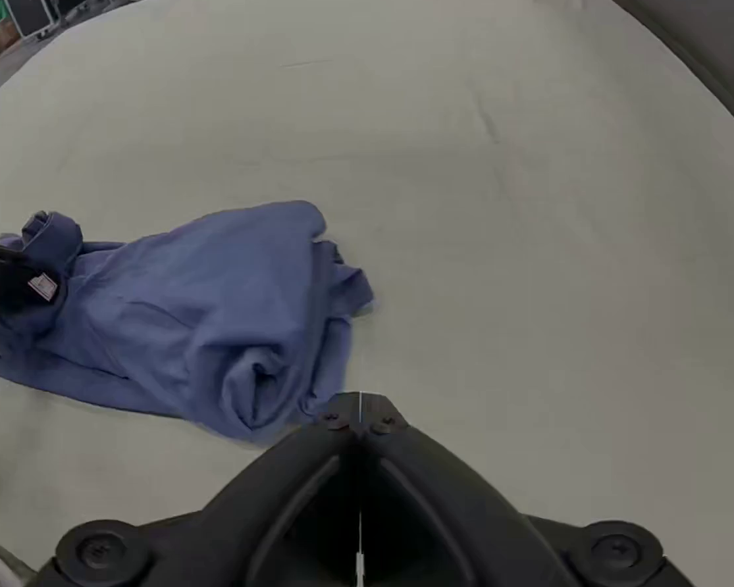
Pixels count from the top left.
> What distance separates the point at (70, 405) from the point at (149, 98), in centimeters? Tell me briefly.
roughly 47.7 centimetres
> distance from camera to the point at (488, 56), in centimeters? Tell me briefly.
Looks like 45.7 centimetres.
> Tell me how far it is between the point at (529, 230) and the point at (488, 56). I need it in centimeters. Tell me briefly.
About 33.3 centimetres.
> Need the farther of the point at (120, 513) and the point at (57, 359) from the camera. Tell me briefly.
The point at (57, 359).
> Estimate the real-world distance between the point at (120, 513) and the point at (57, 359). I need it in centimeters. Tell me briefly.
I get 14.7 centimetres.
